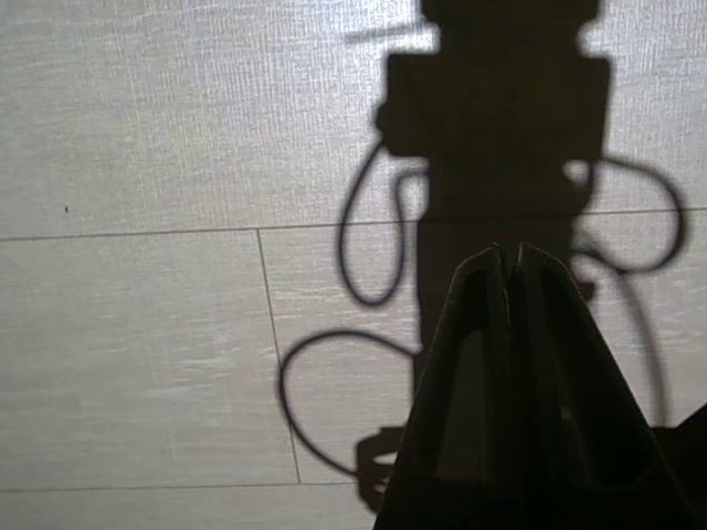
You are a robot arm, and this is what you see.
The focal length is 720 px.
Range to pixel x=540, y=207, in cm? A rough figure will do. about 43 cm
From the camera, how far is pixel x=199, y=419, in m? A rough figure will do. about 0.51 m
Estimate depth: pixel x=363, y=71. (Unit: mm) about 413 mm
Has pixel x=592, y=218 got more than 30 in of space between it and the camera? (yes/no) no
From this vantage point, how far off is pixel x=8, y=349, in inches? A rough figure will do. about 20 in
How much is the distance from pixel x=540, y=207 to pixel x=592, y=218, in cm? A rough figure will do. about 3 cm
